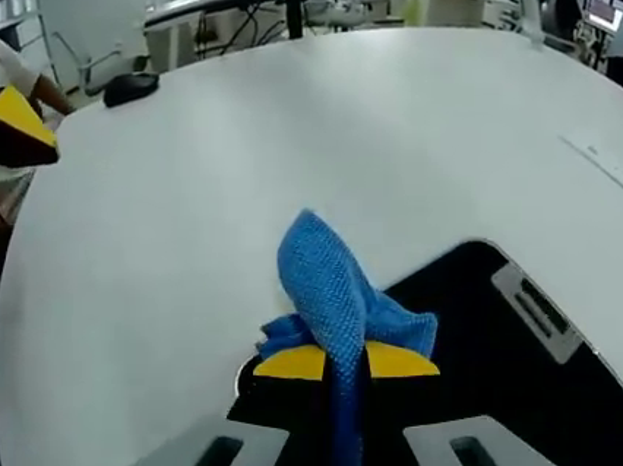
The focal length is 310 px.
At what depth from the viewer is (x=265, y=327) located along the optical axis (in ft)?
0.442

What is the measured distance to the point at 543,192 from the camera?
19.5 centimetres

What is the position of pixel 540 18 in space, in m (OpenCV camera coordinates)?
(1.465, -1.353, 1.197)

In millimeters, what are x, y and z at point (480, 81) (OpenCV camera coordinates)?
(232, -207, 341)

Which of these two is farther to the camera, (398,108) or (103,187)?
(398,108)

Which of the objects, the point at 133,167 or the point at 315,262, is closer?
the point at 315,262

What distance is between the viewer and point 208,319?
152 millimetres

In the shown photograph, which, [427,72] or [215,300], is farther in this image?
[427,72]

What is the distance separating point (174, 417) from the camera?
117 millimetres

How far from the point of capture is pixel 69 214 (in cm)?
21.5

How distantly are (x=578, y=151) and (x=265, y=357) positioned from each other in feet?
1.151

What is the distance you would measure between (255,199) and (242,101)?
0.550 ft

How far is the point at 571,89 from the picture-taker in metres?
0.350

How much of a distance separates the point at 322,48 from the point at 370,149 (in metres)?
0.312

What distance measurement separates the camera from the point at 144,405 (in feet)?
0.392

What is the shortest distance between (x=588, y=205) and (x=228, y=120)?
347mm

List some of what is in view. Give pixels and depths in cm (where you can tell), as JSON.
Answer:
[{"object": "blue cloth", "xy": [335, 295], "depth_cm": 11.2}, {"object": "mirror", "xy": [546, 421]}]

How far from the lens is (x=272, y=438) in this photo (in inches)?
2.25
